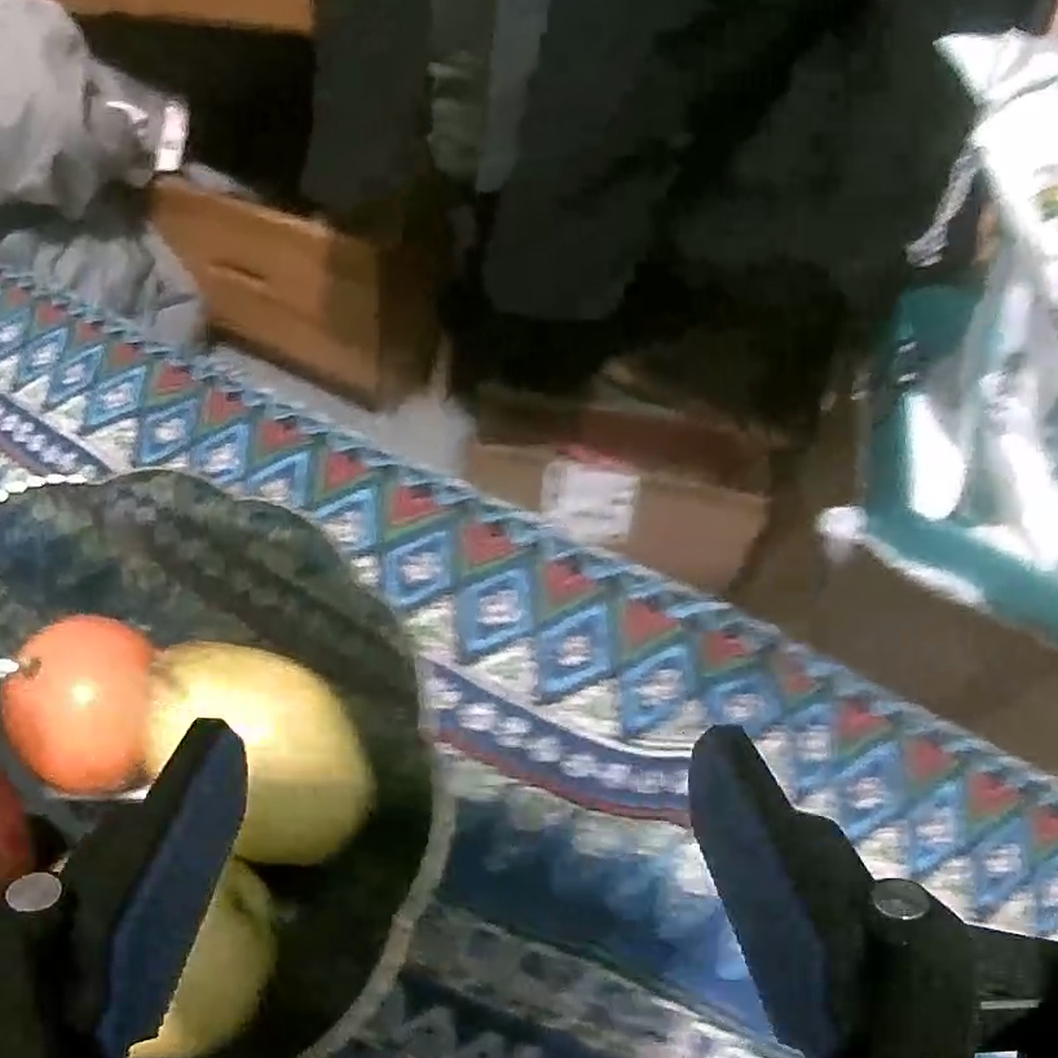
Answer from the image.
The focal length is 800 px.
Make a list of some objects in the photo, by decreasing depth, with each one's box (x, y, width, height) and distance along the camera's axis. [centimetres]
- cardboard box: [464, 389, 307, 203]; 65.9 cm
- yellow pear: [146, 642, 229, 223]; 22.2 cm

